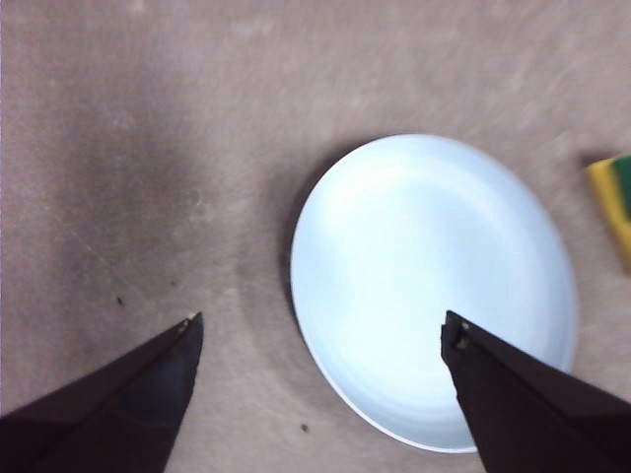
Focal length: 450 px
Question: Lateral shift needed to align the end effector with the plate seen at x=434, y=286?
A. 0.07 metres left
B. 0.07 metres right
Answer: B. 0.07 metres right

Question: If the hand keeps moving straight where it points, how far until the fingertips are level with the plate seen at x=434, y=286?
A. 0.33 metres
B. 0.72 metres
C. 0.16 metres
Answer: C. 0.16 metres

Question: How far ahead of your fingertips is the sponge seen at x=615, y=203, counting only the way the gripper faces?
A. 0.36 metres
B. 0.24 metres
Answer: B. 0.24 metres

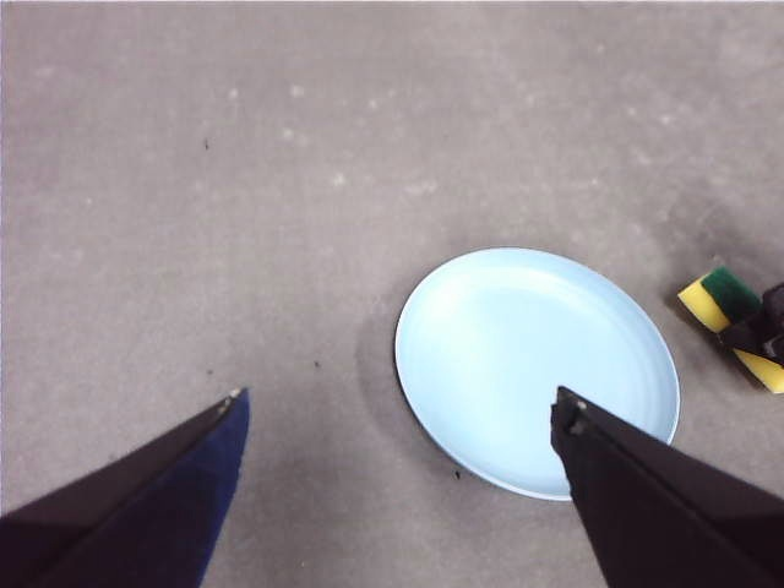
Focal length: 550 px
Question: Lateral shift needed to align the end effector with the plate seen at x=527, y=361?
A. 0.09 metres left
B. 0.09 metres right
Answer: B. 0.09 metres right

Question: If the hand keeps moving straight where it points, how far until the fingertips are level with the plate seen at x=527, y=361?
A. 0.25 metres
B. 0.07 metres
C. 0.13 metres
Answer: A. 0.25 metres

